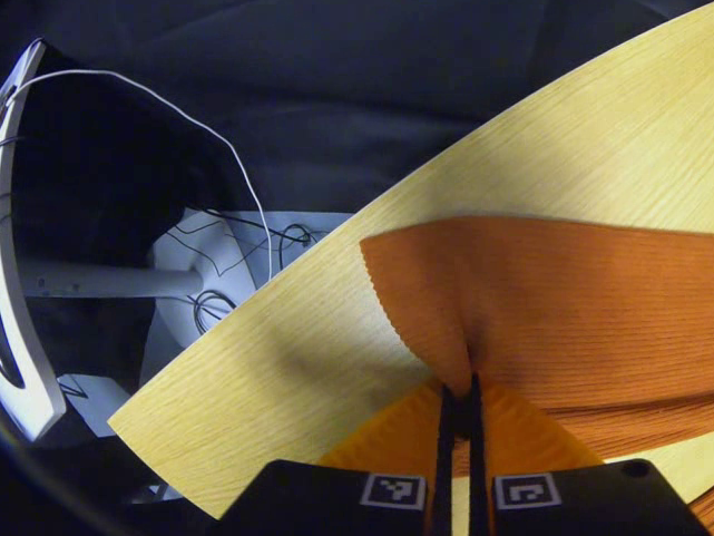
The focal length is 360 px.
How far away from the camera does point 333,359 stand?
14.8 cm

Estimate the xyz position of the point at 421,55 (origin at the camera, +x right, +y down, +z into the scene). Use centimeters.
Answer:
(7.1, -34.8, 42.8)

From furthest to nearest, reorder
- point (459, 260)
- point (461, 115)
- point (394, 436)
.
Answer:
point (461, 115)
point (459, 260)
point (394, 436)

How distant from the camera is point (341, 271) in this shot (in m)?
0.145

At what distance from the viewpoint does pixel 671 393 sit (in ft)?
0.353

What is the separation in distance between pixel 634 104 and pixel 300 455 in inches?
10.05

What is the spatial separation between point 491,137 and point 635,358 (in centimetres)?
12.6

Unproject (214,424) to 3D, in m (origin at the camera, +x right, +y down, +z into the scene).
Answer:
(-0.085, 0.095, 0.168)

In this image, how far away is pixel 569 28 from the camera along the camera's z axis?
31.2cm

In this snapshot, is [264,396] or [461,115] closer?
[264,396]

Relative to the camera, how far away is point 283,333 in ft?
0.502

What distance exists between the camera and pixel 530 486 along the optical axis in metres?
0.061

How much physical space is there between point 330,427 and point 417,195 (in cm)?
12.3

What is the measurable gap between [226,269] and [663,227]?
3.243ft

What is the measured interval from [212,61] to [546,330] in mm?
541

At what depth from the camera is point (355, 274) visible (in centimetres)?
14.4

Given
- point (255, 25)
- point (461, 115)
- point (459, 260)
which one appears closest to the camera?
point (459, 260)

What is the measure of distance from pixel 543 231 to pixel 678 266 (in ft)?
0.230

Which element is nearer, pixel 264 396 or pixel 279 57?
pixel 264 396

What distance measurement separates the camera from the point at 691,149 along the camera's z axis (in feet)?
0.346

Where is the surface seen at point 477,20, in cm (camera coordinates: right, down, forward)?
(13.0, -37.0, 34.5)

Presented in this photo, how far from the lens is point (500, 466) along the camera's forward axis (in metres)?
0.078
